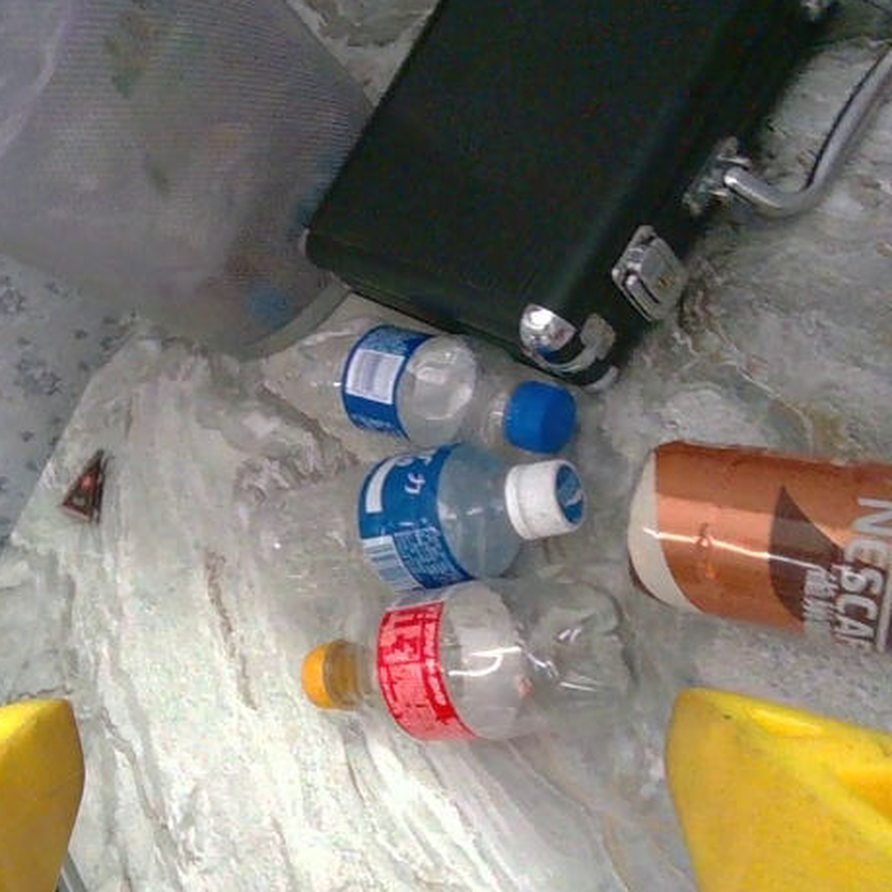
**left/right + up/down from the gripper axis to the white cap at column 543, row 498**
right: 6.9 centimeters, down: 7.5 centimeters

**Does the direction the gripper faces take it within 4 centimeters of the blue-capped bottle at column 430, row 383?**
no

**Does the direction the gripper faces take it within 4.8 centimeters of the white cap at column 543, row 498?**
no

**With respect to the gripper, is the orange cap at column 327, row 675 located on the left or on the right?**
left

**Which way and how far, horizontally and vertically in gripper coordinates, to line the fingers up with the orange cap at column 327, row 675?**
left: 1.8 centimeters, down: 16.9 centimeters

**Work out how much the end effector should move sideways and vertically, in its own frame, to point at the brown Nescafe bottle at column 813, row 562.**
right: 12.7 centimeters, down: 5.1 centimeters

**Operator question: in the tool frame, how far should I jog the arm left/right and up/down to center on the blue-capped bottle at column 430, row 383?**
right: 3.0 centimeters, down: 5.4 centimeters

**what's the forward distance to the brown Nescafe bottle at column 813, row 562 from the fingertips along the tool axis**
about 11.0 centimeters

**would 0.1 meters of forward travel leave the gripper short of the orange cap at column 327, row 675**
yes

